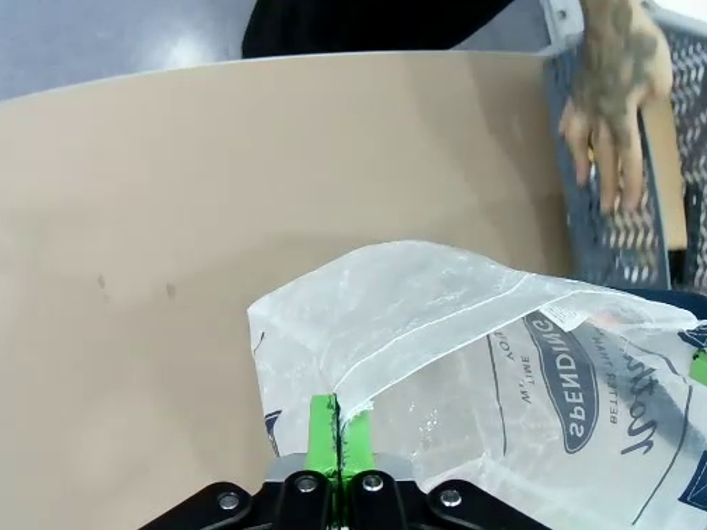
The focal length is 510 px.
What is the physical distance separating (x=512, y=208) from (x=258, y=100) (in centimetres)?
28.9

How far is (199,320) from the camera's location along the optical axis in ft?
1.339

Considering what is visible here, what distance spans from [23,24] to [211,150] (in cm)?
117.6

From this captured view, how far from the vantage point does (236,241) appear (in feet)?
1.387

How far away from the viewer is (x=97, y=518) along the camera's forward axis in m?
0.360

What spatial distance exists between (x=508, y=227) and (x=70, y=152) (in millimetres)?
435

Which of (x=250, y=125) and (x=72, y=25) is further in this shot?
(x=72, y=25)

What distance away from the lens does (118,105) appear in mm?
384

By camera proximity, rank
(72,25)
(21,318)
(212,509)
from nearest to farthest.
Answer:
(212,509)
(21,318)
(72,25)

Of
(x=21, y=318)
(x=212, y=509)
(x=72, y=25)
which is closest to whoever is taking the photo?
(x=212, y=509)

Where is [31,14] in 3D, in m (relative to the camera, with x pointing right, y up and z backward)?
(-0.884, 0.705, -1.091)

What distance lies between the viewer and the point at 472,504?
97 millimetres

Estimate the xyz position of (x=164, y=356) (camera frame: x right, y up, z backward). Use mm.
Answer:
(-156, -75, -396)

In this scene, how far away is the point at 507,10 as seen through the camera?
1.600 m

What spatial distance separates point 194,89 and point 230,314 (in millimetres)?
199

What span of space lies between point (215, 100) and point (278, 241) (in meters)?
0.137

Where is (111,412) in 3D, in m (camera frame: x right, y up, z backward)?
(-0.199, -0.121, -0.375)

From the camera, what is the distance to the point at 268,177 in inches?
17.13

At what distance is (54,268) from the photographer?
1.191ft

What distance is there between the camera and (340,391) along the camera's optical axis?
0.478ft

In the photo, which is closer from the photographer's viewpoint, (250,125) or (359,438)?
(359,438)

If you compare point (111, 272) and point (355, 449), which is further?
point (111, 272)

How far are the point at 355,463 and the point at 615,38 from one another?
0.382m
